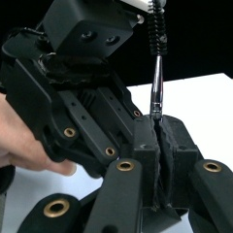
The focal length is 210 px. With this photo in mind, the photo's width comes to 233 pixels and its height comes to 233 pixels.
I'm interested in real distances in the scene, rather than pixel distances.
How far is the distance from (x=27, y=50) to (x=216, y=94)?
1.417 ft

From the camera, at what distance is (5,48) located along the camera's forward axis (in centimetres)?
12.2

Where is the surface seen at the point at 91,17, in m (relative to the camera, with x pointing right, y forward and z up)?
(-0.013, 0.111, 0.051)

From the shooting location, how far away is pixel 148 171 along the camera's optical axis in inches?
2.92

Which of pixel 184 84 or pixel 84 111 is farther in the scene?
pixel 184 84

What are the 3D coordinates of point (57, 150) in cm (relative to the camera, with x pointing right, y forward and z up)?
(-2.9, 10.9, -1.7)

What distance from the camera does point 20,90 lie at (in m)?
0.12

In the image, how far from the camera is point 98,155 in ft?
0.35

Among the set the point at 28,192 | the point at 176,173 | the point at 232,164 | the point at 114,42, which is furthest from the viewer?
the point at 232,164

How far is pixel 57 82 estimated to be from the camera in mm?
124

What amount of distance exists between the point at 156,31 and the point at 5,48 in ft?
0.28

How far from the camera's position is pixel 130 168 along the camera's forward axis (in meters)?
0.07

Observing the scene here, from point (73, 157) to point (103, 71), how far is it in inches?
2.82

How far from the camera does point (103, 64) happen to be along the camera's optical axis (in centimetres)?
16.0

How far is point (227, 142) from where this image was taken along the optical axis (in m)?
0.34

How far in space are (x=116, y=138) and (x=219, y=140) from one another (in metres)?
0.27

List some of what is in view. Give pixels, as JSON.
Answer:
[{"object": "thin brush", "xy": [155, 88]}]

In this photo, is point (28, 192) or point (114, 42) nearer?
point (114, 42)
